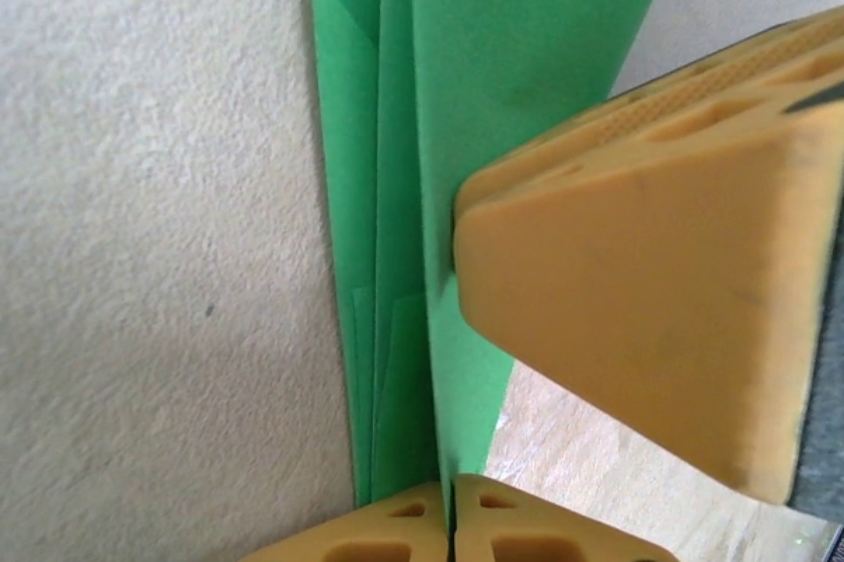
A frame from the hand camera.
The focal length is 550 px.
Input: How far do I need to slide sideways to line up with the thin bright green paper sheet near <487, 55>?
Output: 0.2 in right
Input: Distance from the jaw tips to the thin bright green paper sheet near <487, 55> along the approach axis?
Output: 0.9 in
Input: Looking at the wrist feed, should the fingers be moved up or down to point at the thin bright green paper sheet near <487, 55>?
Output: Up
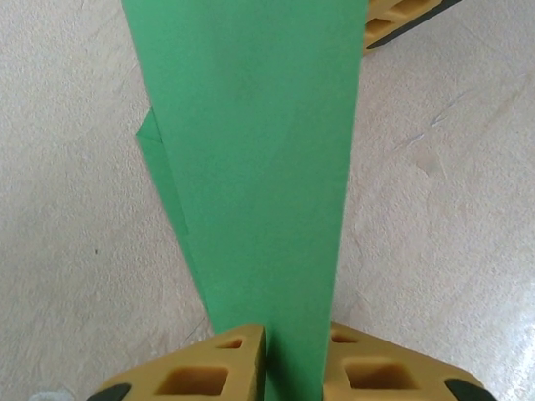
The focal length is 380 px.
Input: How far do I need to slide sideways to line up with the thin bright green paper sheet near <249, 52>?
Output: 0.4 in left
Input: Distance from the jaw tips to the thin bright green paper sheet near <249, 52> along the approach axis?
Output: 1.3 in
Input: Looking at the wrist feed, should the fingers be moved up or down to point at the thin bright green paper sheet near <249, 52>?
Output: Up
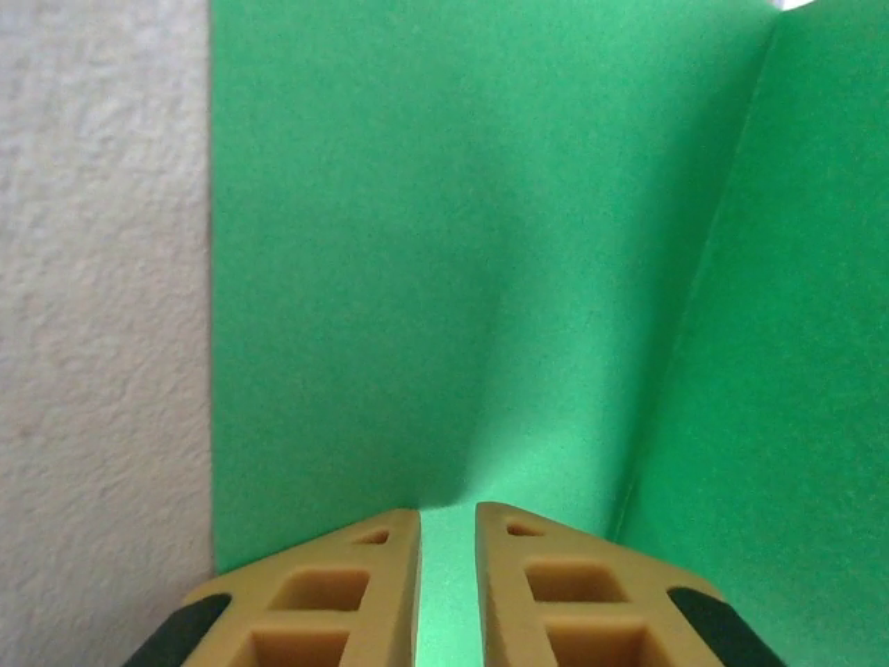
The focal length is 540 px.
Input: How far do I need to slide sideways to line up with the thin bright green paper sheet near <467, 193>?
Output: 0.1 in right
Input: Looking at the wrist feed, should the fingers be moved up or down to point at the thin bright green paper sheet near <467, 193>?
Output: Up
